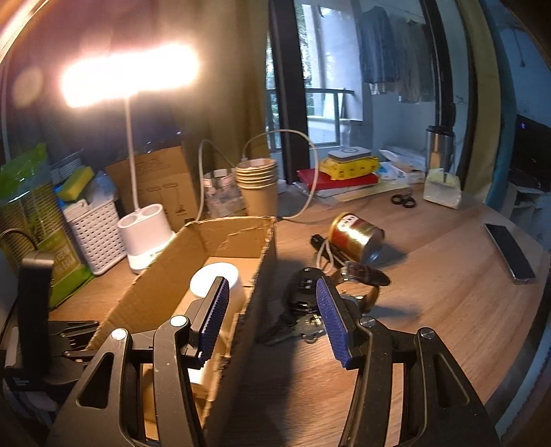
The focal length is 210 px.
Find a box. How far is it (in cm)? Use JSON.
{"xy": [163, 176], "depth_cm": 34.0}
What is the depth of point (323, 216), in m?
0.398
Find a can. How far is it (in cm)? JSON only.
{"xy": [358, 238], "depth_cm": 25.4}
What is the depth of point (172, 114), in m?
0.372
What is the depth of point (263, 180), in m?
0.339
